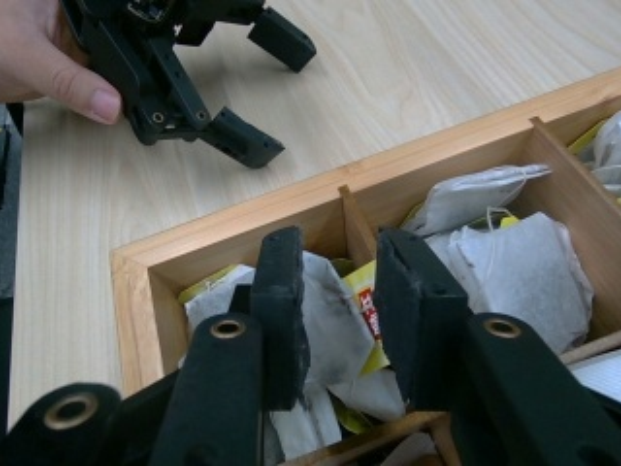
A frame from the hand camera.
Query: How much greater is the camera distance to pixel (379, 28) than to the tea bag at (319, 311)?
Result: 7.3 inches
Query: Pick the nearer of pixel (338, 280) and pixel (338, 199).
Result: pixel (338, 280)
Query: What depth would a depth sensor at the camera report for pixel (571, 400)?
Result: 2.1 inches
